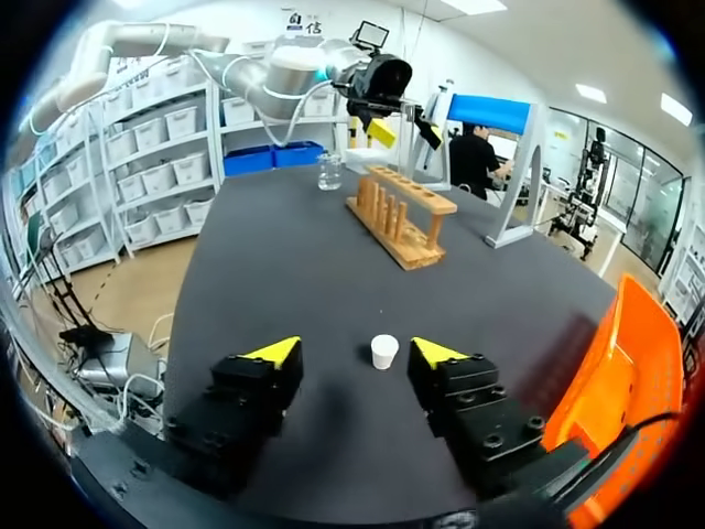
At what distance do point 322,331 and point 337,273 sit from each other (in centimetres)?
9.0

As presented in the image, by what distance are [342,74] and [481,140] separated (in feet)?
4.973

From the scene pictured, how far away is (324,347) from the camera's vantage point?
0.645ft

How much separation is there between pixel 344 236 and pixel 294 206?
16.8cm

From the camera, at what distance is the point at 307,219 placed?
0.414m

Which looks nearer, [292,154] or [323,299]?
[323,299]

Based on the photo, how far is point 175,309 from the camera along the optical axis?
213 mm

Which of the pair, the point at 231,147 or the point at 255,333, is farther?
the point at 231,147

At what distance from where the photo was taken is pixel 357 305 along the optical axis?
0.794 feet

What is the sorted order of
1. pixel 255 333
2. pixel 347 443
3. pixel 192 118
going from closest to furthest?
pixel 347 443, pixel 255 333, pixel 192 118

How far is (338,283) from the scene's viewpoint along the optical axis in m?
0.271

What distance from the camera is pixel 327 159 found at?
0.521 meters

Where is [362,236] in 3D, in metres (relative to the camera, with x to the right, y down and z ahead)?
(0.009, -0.033, 0.368)

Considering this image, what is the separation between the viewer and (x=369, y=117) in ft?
0.870

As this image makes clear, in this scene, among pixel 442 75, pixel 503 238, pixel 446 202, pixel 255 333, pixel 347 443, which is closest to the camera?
pixel 347 443

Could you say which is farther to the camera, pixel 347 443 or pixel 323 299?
pixel 323 299

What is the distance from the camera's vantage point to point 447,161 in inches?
22.34

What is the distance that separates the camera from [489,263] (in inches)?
12.30

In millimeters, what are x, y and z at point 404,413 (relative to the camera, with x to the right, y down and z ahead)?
(36, 118, 144)

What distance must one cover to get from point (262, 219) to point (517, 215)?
11.015ft

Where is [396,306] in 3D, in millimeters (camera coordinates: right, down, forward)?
(41, 53, 241)

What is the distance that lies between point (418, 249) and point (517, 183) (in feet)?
0.688

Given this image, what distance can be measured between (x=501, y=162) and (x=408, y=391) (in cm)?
221.1
